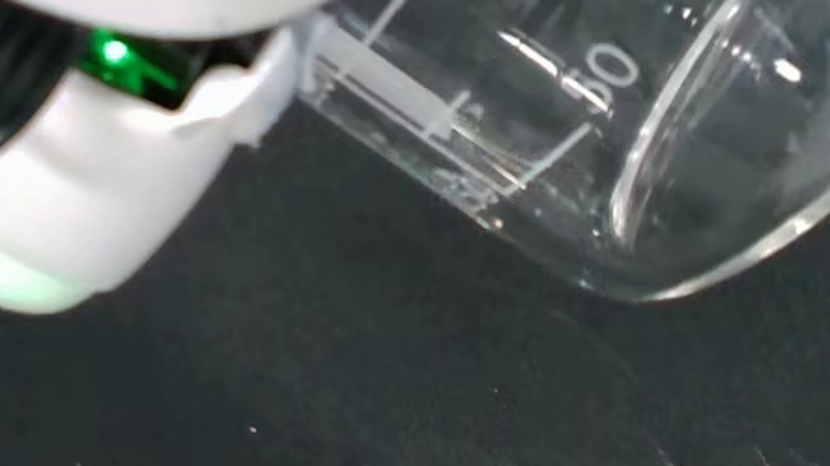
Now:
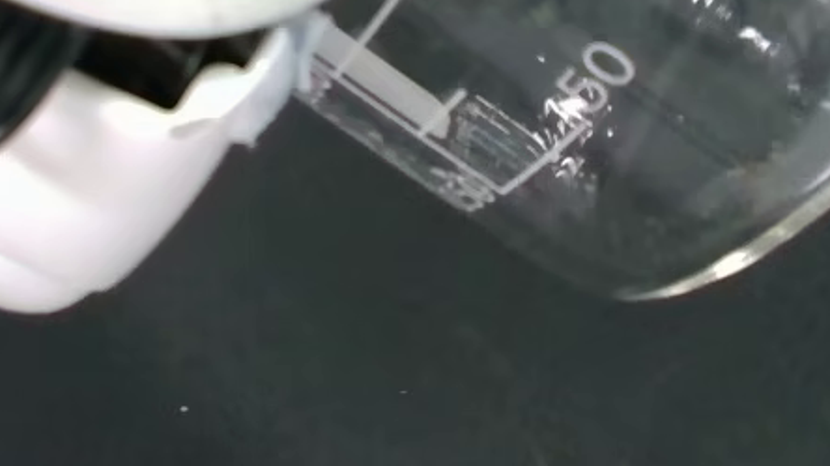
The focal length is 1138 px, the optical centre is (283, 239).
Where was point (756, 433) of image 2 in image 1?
out of view
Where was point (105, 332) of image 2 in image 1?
[162, 354]
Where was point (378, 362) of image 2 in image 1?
[461, 360]
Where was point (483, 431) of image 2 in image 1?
[588, 425]
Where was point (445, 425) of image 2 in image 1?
[545, 422]
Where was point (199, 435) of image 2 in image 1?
[272, 454]
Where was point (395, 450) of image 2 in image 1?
[490, 453]
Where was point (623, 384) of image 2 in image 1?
[745, 360]
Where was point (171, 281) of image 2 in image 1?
[226, 295]
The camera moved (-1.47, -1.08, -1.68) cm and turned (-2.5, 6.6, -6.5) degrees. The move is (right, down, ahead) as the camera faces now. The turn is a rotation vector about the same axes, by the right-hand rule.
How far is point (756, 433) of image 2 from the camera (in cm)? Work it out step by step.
Match in image 1: out of view, so can't triangulate
Estimated depth ≈ 29.2 cm
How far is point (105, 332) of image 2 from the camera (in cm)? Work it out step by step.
Match in image 1: (162, 354)
Lens distortion: small
With the camera's turn undone = (162, 354) rotated by (2.5, -6.6, 6.5) degrees = (18, 284)
Disparity in x = 18 − 105 = -87 px
Pixels from centre = 18 − 283 = -265 px
Depth = (focal length × move right − pixels from centre × move ahead) / disparity = (1138 × (-1.47) − (-265) × (-1.68)) / (-87) = (-1672.86 − 445.2) / (-87) = -2118.06 / (-87) = 24.3 cm
